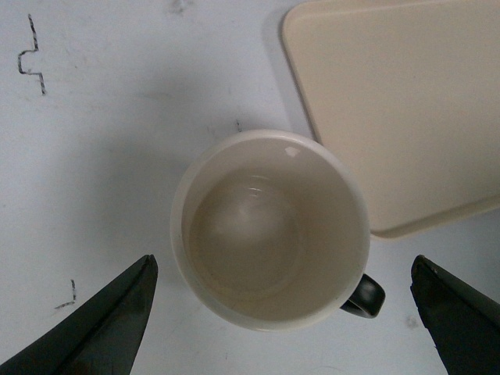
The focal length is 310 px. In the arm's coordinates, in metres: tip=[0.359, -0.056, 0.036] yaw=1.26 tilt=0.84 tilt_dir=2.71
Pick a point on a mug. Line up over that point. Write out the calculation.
Mug: pixel (269, 230)
Going straight down, the gripper lands at: (234, 274)
Offset right in the image ≈ 0.024 m
Offset up in the image ≈ 0.032 m
Image right, in the arm's axes = (cos(yaw), sin(yaw)) = (cos(1.26), sin(1.26)) = (0.306, 0.952)
Image up, in the arm's axes = (-sin(yaw), cos(yaw)) = (-0.952, 0.306)
Move = offset right × image right + offset up × image up = 0.024 × (0.306, 0.952) + 0.032 × (-0.952, 0.306) = (-0.023, 0.033) m
New position = tip + move = (0.359, -0.056) + (-0.023, 0.033) = (0.336, -0.023) m
Length of the move = √((-0.023)² + 0.033²) = 0.040 m
Lined up before moving (within 0.02 m)? 0.040 ≥ 0.02, so no
